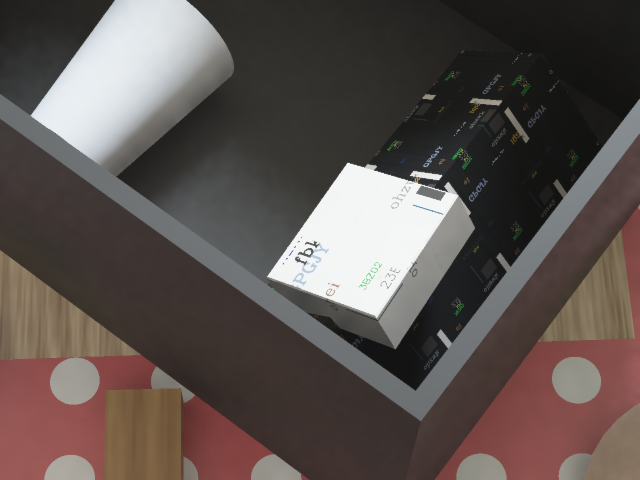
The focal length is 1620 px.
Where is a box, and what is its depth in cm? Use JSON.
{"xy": [372, 253], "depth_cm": 80.7}
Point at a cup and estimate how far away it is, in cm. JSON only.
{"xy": [135, 80], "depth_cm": 90.0}
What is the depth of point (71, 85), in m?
0.90
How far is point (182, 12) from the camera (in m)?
0.91
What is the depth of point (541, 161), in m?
0.89
